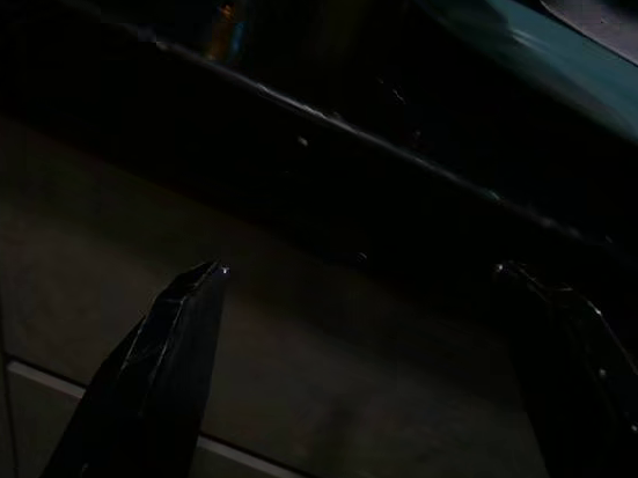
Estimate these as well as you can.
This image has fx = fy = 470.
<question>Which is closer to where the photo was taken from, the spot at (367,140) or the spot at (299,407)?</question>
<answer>Should be the spot at (367,140).</answer>
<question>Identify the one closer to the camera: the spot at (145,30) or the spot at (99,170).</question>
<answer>The spot at (145,30), I think.</answer>
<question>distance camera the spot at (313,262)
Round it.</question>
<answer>About 7 inches from the camera.</answer>
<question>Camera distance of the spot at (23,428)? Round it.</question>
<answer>Approximately 13 inches.</answer>
